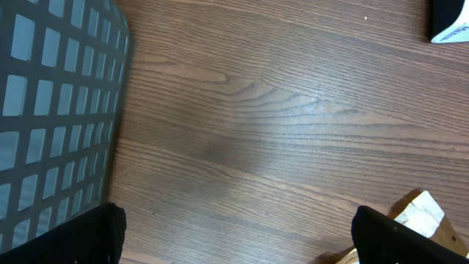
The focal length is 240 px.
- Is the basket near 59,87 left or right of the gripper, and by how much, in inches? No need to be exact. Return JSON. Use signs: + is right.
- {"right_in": -6}
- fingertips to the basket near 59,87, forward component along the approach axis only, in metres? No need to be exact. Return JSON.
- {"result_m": 0.12}
